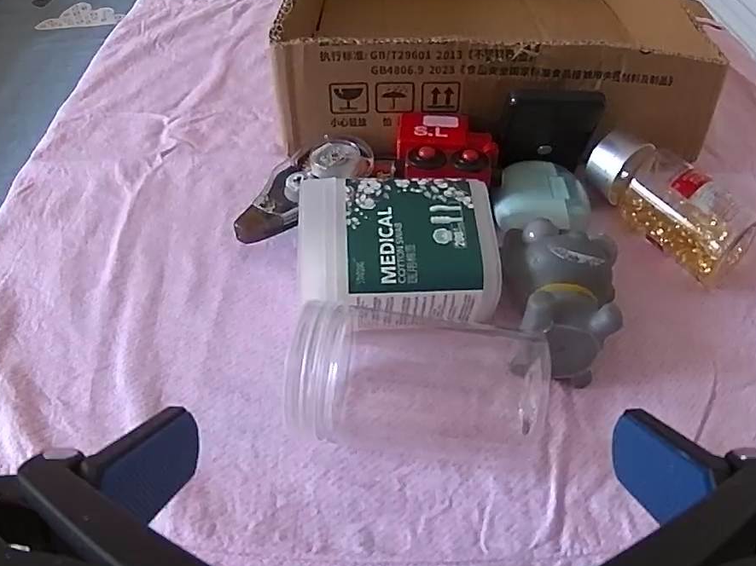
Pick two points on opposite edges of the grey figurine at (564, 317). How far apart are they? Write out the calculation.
True span ≈ 6.8 cm
Opposite edges: (556, 227), (571, 385)
Span in pixels = sqrt((571 - 556)^2 + (385 - 227)^2) = 159 px
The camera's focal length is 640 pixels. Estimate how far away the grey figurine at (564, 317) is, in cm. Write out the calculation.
Depth = focal length * true span / span in pixels = 640 * 6.8 / 159 = 27.4 cm
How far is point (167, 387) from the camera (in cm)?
25.5
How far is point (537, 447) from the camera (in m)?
0.244
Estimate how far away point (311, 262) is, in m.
0.252
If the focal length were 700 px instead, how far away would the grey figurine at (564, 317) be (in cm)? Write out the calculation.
Depth = focal length * true span / span in pixels = 700 * 6.8 / 159 = 29.9 cm
